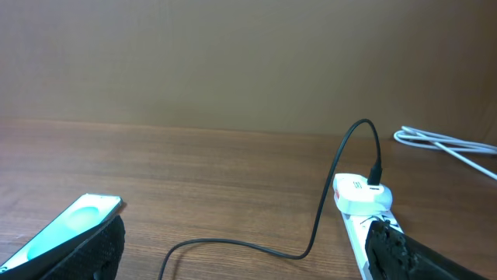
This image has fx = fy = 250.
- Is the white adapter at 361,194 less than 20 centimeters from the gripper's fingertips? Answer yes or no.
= no
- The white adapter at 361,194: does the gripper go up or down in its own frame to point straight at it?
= down
